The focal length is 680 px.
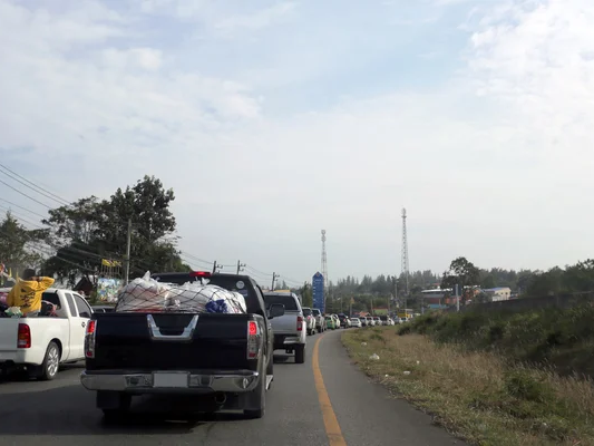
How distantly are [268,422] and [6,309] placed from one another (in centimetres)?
745

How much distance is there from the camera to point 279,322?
1864cm

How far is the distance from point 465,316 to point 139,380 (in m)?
34.9

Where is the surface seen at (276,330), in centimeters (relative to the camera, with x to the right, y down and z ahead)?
(-54, 291, 1842)

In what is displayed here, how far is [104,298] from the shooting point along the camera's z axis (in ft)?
200

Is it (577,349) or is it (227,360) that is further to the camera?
(577,349)

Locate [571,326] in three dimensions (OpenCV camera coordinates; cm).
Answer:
(903, 340, 2224)

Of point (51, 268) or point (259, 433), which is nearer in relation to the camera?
point (259, 433)

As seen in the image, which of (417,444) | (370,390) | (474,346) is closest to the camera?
(417,444)

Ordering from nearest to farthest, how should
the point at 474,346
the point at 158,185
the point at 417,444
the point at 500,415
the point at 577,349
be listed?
1. the point at 417,444
2. the point at 500,415
3. the point at 577,349
4. the point at 474,346
5. the point at 158,185

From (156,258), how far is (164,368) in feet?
199

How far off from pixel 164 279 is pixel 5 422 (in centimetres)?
322

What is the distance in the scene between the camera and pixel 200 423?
336 inches

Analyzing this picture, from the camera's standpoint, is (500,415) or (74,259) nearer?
(500,415)

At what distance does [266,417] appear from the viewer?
29.8 ft

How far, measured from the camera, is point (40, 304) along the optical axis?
13480 millimetres

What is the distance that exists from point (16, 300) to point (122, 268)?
56.9 m

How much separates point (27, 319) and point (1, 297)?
2.08 meters

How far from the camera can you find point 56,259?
6891 centimetres

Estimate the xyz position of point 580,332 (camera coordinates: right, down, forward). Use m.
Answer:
(8.90, 3.45, 21.23)

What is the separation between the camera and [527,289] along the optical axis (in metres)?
38.2

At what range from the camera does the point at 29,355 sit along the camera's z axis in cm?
1241

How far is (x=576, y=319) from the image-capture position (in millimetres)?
22531
